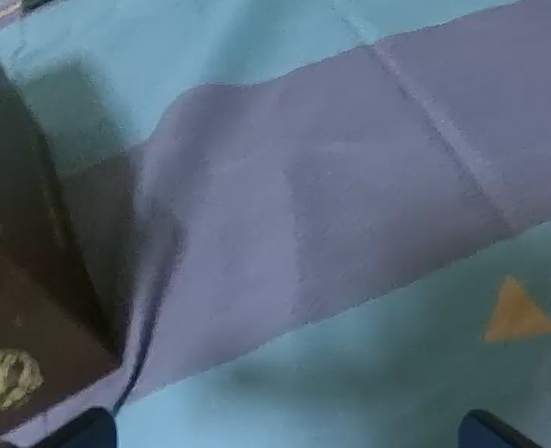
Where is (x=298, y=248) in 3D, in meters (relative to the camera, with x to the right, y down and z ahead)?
(0.010, 0.011, 0.262)

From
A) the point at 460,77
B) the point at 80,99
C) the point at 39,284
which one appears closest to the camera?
the point at 39,284

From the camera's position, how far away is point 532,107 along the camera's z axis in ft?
0.953

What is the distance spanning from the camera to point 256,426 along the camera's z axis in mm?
216

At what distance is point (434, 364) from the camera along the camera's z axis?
21.8cm

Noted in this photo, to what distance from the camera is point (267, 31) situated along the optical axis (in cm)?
36.5

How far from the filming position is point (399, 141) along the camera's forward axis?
0.290 metres

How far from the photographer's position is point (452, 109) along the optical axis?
29.9 cm

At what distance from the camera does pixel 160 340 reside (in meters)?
0.246

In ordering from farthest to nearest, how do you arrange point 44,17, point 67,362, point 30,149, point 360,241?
1. point 44,17
2. point 30,149
3. point 360,241
4. point 67,362

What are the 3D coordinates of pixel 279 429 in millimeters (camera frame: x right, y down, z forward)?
(1, 80, 213)

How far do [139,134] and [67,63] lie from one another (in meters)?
0.121

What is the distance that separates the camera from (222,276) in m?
0.260

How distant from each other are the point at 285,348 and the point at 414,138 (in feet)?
0.431

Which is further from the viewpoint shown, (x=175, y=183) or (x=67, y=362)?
(x=175, y=183)

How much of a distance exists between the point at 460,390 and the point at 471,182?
10.6 cm

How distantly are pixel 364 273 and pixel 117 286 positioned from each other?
0.117 metres

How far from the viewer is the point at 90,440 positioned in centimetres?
11.4

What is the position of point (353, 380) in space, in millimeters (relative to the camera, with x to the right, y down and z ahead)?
(31, 62, 220)

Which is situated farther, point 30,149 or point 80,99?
point 80,99

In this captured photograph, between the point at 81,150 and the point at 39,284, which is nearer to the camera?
the point at 39,284

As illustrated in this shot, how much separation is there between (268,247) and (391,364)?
0.081 metres

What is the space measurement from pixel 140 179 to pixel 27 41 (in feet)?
0.776
